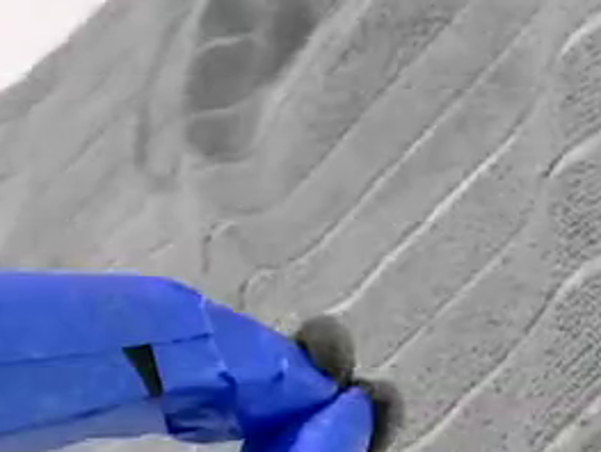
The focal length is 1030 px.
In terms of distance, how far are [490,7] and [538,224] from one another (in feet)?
0.233

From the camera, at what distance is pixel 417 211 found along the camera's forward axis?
267 mm

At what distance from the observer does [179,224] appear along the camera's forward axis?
0.335 m

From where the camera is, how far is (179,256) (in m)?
0.328

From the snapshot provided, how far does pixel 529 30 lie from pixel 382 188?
5.6 centimetres

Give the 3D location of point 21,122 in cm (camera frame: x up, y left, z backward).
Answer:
(4.0, 10.8, -42.8)

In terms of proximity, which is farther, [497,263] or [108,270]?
[108,270]

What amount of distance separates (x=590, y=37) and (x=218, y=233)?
0.421 ft

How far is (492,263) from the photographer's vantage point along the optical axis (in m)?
0.242

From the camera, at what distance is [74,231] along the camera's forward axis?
14.72 inches

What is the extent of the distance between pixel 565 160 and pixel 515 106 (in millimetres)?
25

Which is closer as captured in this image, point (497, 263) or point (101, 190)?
point (497, 263)

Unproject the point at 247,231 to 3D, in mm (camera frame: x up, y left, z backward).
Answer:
(-2, 15, -310)

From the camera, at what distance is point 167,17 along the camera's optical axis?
0.388 m

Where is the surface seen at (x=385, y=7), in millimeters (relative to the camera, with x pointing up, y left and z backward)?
(64, -25, -306)

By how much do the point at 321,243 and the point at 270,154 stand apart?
0.043 meters

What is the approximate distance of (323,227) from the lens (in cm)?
28.9

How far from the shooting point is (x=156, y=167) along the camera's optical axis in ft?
1.168

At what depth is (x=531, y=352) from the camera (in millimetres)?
225

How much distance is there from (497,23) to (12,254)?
206mm
